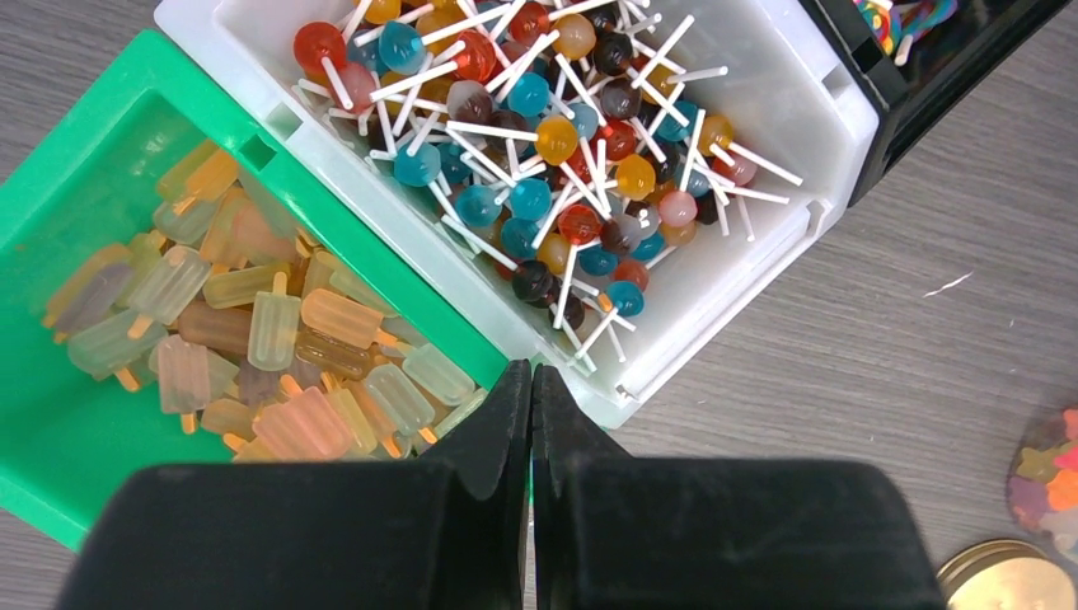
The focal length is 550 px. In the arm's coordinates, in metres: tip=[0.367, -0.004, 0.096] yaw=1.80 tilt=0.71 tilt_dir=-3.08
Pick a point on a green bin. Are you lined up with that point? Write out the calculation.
Green bin: pixel (115, 115)
Where the gripper would land if lowered vertically: (504, 316)
Offset right in the picture ≈ -0.099 m
Offset up in the picture ≈ 0.066 m
Picture right, in the arm's axes = (cos(yaw), sin(yaw)) = (cos(1.80), sin(1.80)) = (-0.227, 0.974)
Picture up, in the arm's axes = (-sin(yaw), cos(yaw)) = (-0.974, -0.227)
Move = offset right * picture right + offset up * picture up = -0.099 * (-0.227, 0.974) + 0.066 * (-0.974, -0.227) = (-0.042, -0.111) m
Goal = tip + move = (0.367, -0.004) + (-0.042, -0.111) = (0.325, -0.115) m
Distance to move = sqrt((-0.042)^2 + (-0.111)^2) = 0.119 m
Lined up (within 0.02 m)? 0.119 >= 0.02, so no
